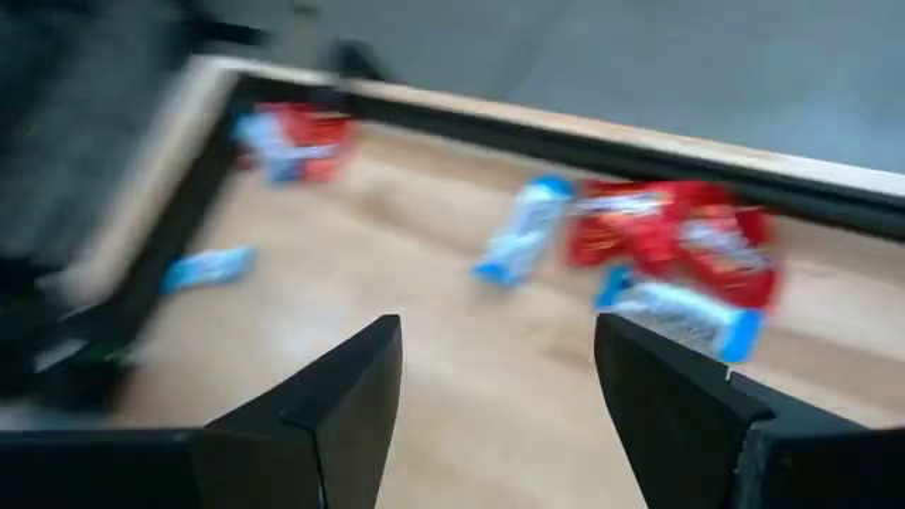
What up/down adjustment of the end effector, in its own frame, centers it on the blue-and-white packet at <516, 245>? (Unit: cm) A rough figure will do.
6 down

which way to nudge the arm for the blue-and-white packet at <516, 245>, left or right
right

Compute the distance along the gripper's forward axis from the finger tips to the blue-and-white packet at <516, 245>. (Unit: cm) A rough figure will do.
23

